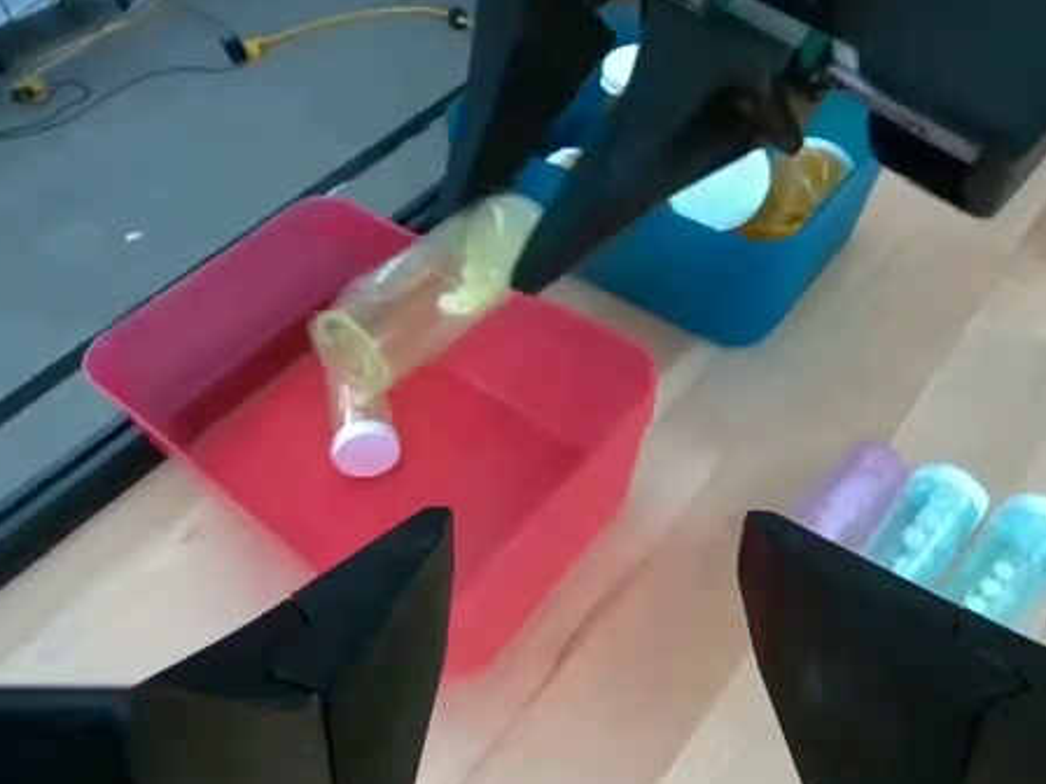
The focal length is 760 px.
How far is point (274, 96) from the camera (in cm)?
221.8
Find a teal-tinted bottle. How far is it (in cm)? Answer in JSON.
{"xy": [1033, 537], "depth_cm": 25.4}
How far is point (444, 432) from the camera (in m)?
0.330
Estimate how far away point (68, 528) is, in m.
0.306
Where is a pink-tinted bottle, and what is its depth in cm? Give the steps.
Position in the image: (841, 509)
Edge pixels: (830, 475), (888, 510)
Size in the image = √((888 - 830)² + (510 - 475)²) = 68 px
Physical size ≈ 2.3 cm
Distance = focal length × physical size / size in the image = 760 × 2.3 / 68 = 25.7 cm
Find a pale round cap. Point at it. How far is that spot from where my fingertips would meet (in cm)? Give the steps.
Where the fingertips would meet: pixel (599, 554), depth ≈ 11.0 cm
Pale round cap: pixel (365, 444), depth ≈ 30.2 cm
Ahead = object depth - fingertip depth = 30.2 - 11.0 = 19.2 cm
Right of the fingertips ≈ -7.6 cm
Down from the fingertips ≈ -1.0 cm
Straight-line distance = √(ahead² + right² + down²) = √(19.2² + (-7.6)² + (-1.0)²) = 20.7 cm
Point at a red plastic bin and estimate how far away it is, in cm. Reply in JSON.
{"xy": [526, 411], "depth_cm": 33.3}
